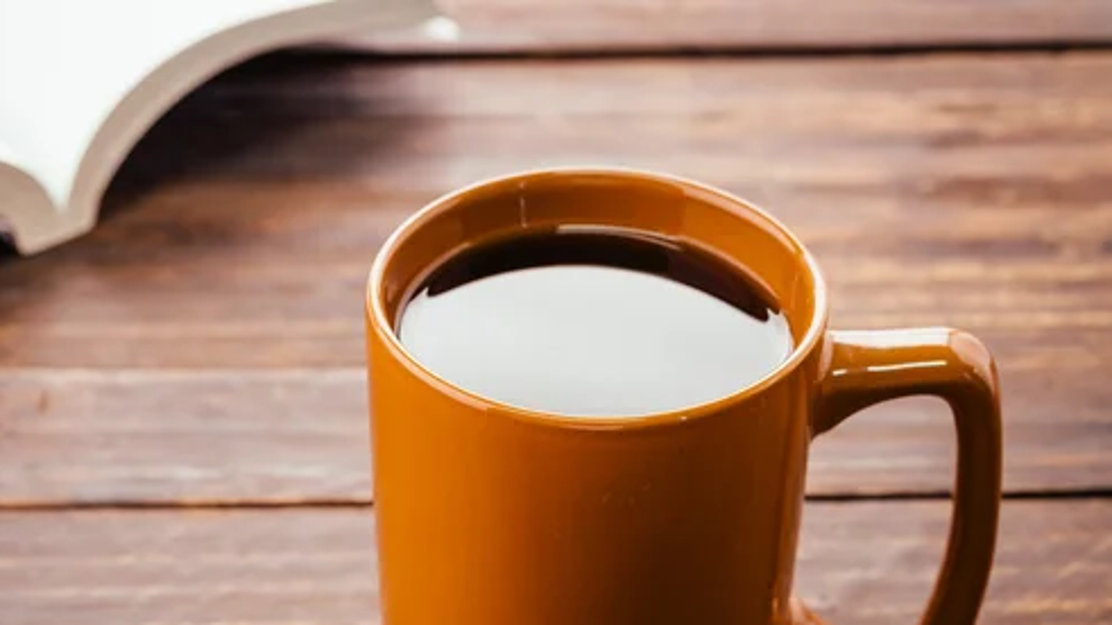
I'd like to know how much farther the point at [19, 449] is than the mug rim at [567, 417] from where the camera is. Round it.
roughly 6 inches
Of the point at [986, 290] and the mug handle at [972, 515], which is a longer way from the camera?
the point at [986, 290]
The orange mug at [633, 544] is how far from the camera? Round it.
roughly 18 inches
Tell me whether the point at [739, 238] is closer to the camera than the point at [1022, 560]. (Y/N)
Y
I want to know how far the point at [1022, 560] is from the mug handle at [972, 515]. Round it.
roughly 3 inches
